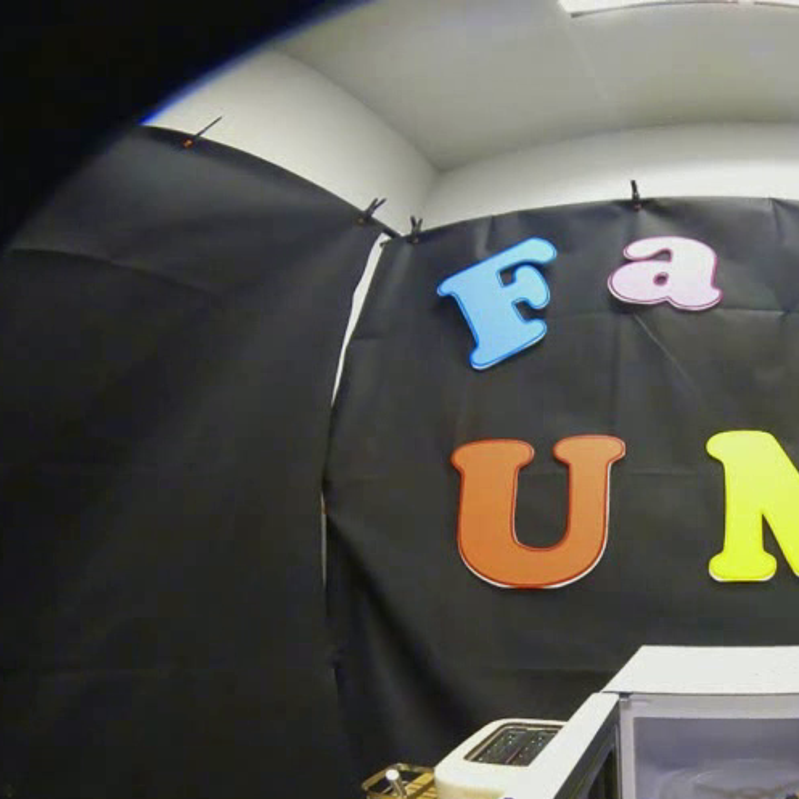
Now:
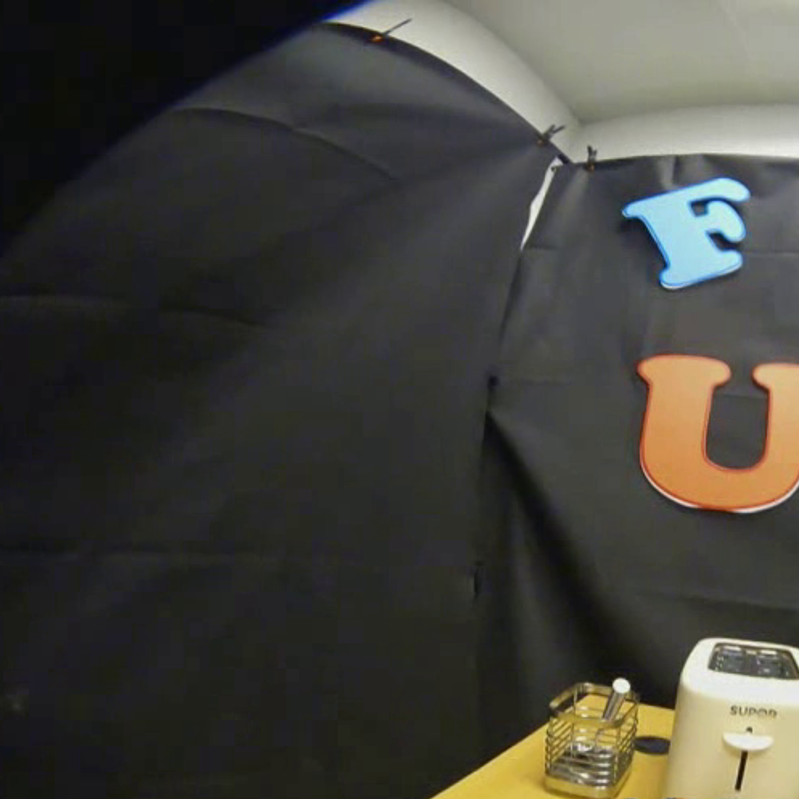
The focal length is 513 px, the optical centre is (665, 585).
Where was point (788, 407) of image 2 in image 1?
[587, 480]
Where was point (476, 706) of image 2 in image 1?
[360, 774]
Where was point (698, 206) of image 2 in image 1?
[506, 274]
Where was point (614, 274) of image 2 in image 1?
[431, 358]
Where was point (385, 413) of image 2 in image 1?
[235, 532]
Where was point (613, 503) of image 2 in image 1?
[440, 590]
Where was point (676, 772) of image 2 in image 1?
out of view
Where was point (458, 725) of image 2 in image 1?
[347, 792]
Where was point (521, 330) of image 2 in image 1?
[350, 428]
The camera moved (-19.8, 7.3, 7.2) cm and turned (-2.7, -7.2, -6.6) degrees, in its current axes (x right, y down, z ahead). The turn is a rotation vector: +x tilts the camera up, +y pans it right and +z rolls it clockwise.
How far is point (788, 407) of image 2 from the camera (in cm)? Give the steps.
Match in image 1: (587, 480)
Lens distortion: too large to triangulate
Estimated depth ≈ 77.3 cm
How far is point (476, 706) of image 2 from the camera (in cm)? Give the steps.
Match in image 1: (360, 774)
Lens distortion: too large to triangulate
Estimated depth ≈ 80.8 cm
